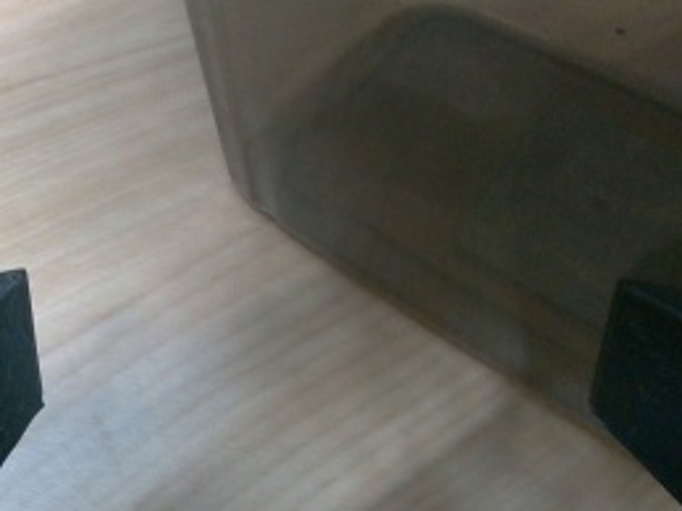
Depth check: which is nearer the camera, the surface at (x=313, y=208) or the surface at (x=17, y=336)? the surface at (x=17, y=336)
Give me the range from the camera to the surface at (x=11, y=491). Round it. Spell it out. twelve centimetres
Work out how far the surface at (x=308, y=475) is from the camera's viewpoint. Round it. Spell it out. thirteen centimetres
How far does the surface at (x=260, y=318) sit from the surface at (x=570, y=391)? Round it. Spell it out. eight centimetres
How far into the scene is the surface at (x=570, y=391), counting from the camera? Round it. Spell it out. fourteen centimetres
